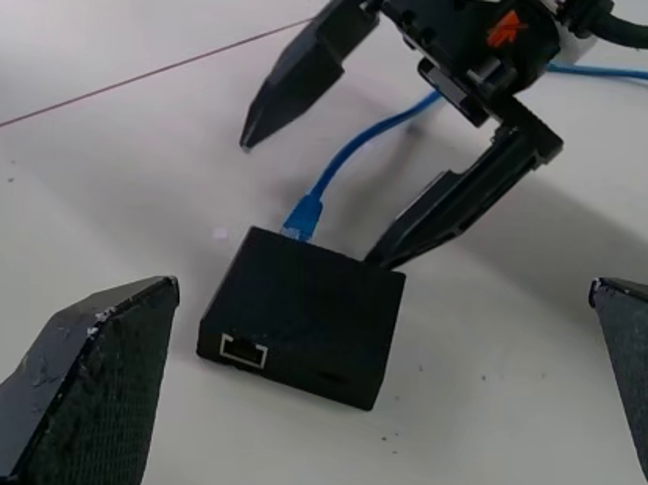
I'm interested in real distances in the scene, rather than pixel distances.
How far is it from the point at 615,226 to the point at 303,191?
0.465 ft

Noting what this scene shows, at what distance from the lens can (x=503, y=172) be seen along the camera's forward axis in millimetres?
199

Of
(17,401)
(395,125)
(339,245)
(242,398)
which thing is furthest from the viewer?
(395,125)

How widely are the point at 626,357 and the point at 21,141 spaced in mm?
233

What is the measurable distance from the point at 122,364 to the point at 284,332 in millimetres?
101

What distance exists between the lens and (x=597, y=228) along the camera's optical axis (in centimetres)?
27.0

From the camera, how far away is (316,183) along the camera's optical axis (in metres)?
0.26

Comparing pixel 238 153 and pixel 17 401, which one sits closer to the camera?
pixel 17 401

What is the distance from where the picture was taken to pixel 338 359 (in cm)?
17.5

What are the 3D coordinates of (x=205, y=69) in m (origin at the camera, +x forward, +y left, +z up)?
(0.308, 0.059, 0.086)

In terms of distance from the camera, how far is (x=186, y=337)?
0.19m

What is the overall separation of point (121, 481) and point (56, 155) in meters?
0.19

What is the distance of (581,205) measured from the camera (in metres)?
0.28

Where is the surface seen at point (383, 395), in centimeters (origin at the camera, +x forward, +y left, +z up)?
(18.8, -1.8, -4.7)

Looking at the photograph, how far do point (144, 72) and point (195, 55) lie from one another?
0.03 metres

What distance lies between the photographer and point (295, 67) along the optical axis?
0.24 m

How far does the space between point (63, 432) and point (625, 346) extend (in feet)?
0.25

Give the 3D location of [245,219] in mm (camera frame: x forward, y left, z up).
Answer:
(235, 29, 9)

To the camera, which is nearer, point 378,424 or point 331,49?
point 378,424

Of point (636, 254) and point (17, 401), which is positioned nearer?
point (17, 401)

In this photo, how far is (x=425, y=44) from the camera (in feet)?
0.70

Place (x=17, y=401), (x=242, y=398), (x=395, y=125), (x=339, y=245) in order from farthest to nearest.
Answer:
(x=395, y=125) > (x=339, y=245) > (x=242, y=398) > (x=17, y=401)

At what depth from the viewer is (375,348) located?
17.9cm
